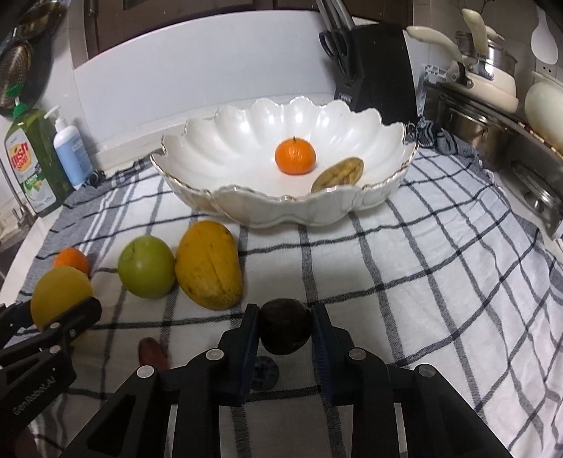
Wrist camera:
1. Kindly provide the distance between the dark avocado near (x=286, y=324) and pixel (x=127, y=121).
481 mm
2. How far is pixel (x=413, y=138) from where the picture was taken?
362 mm
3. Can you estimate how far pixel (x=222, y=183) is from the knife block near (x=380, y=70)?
310 mm
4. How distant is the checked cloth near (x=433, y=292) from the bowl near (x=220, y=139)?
323 mm
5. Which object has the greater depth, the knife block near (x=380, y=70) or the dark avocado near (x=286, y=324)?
The knife block
